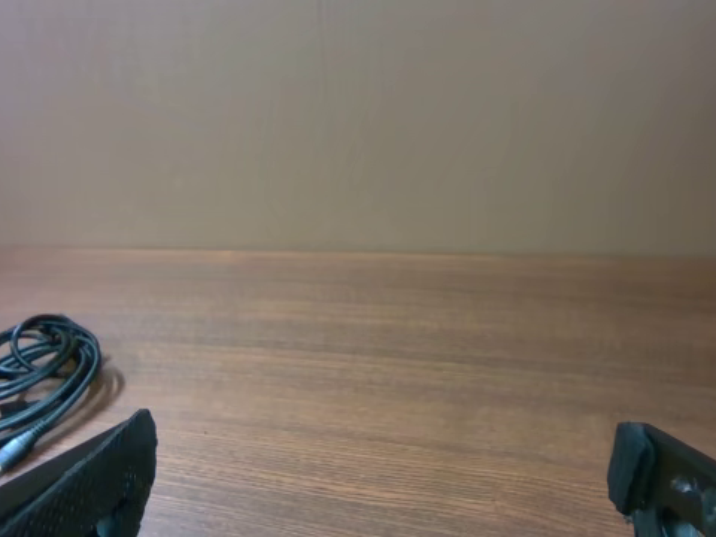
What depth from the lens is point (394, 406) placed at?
1.230 ft

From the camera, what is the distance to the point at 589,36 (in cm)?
48.1

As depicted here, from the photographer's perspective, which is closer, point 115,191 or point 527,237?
point 527,237

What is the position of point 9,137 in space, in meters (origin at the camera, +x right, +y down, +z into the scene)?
(-0.506, -0.190, 0.734)

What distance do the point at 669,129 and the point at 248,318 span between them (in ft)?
1.633

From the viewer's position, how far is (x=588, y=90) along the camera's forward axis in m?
0.504

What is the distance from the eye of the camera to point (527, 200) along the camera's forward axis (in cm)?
57.4

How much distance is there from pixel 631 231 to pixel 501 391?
0.313 m

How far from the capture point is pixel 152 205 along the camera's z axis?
720 millimetres

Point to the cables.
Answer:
(11, 382)

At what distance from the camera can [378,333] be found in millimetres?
471

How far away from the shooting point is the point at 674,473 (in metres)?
0.074

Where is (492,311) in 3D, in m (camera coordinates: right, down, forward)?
(0.138, 0.043, 0.486)

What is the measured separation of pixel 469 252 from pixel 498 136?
152 millimetres

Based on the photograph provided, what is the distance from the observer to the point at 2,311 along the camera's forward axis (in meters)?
0.604

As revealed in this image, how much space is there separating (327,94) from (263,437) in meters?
0.401

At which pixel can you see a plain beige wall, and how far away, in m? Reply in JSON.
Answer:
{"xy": [396, 120], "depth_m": 0.573}

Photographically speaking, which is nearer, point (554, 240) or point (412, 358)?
point (412, 358)

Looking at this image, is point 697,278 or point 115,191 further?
point 115,191
